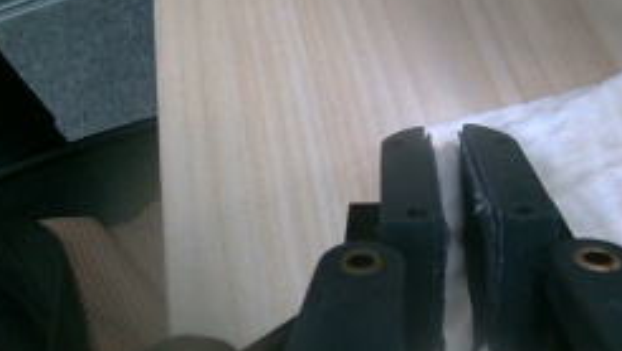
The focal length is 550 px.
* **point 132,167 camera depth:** 32.3 cm
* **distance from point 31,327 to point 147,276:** 4.0 cm
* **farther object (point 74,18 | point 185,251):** point 74,18
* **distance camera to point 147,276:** 22.6 cm
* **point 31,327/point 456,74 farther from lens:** point 31,327
